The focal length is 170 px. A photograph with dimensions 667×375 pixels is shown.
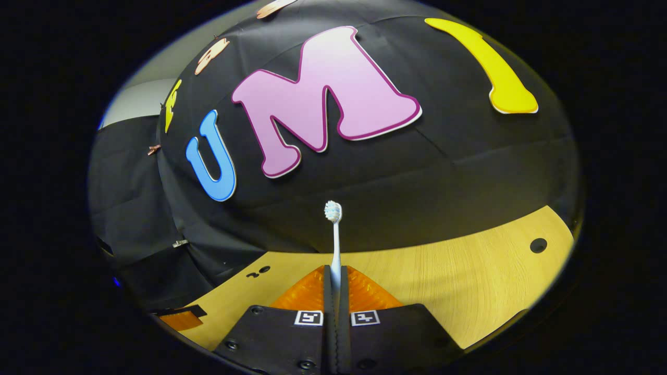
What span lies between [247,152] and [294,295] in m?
0.401

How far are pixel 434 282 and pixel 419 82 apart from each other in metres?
0.412

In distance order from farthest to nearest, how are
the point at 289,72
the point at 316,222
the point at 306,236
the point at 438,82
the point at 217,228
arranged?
the point at 217,228
the point at 306,236
the point at 316,222
the point at 289,72
the point at 438,82

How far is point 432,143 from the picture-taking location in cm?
24.2

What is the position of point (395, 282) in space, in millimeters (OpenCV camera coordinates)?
(130, 214, 288)

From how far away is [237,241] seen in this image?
27.58 inches

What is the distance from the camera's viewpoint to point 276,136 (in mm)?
328

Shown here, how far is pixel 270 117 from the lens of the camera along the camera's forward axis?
1.024 feet

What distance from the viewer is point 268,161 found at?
1.205ft

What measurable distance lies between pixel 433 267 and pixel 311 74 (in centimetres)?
50.6

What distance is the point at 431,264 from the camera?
285 millimetres

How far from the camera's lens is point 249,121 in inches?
13.05

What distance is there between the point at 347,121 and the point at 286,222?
359 millimetres

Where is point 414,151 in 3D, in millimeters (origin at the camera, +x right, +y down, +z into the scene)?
(141, -81, 261)

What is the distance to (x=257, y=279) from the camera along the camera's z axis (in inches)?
19.31

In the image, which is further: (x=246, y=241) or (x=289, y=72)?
(x=246, y=241)
